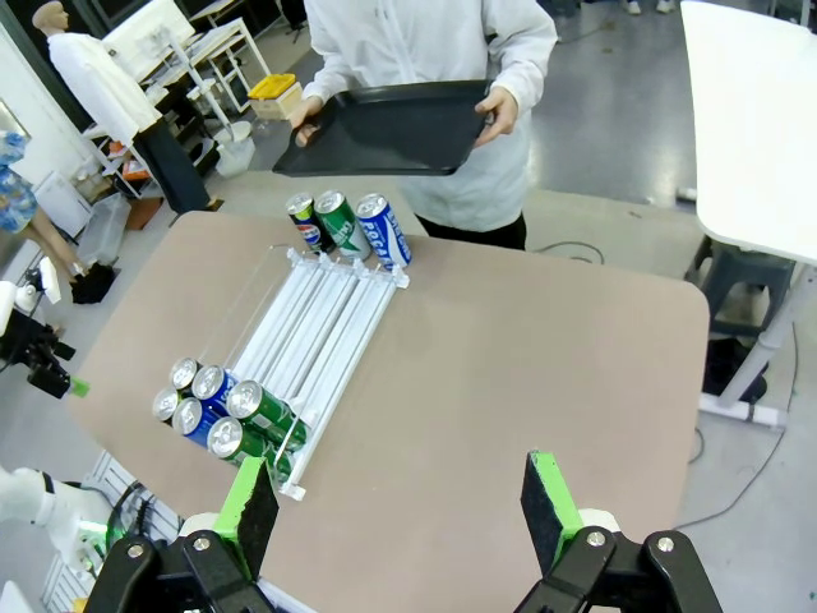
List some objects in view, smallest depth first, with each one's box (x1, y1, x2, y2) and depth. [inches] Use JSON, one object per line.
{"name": "green soda can", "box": [207, 418, 294, 483], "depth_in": 19.9}
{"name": "green soda can", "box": [226, 381, 310, 451], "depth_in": 20.8}
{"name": "blue soda can", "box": [172, 398, 220, 448], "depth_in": 21.1}
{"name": "blue soda can", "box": [191, 365, 237, 416], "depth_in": 22.0}
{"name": "blue soda can", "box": [356, 194, 412, 269], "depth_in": 26.2}
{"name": "green soda can", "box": [315, 190, 371, 259], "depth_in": 27.6}
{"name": "white can rack", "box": [226, 248, 410, 501], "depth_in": 28.9}
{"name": "white table", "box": [682, 1, 817, 425], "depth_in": 32.2}
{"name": "black stool", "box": [684, 236, 795, 338], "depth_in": 44.5}
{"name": "mannequin", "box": [32, 1, 214, 215], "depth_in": 69.7}
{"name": "mannequin", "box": [0, 130, 112, 304], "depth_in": 80.6}
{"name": "clear plastic bin", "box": [78, 194, 131, 266], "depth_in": 105.3}
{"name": "white table", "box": [153, 18, 271, 112], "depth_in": 108.0}
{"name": "white trash bin", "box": [216, 121, 255, 178], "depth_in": 112.4}
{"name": "yellow container", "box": [250, 82, 303, 120], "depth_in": 119.5}
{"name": "yellow container", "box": [249, 74, 296, 100], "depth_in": 122.4}

